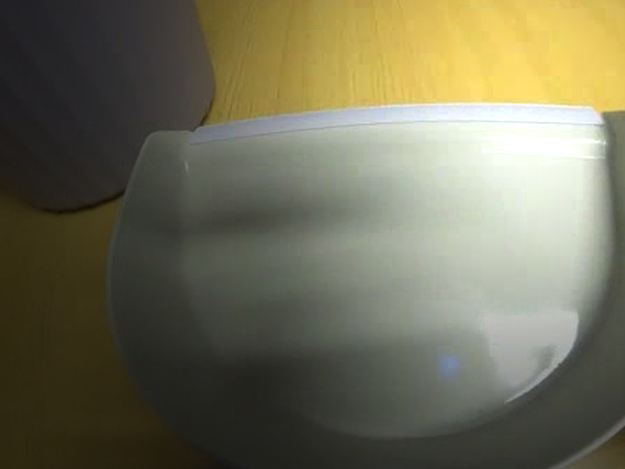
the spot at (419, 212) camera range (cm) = 14
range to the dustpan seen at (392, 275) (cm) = 14
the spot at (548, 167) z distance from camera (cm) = 14
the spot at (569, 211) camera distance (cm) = 13
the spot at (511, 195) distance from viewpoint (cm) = 14
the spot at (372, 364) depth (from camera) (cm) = 13
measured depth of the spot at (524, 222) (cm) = 13
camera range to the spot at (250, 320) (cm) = 14
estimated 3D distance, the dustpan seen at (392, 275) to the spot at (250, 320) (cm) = 5
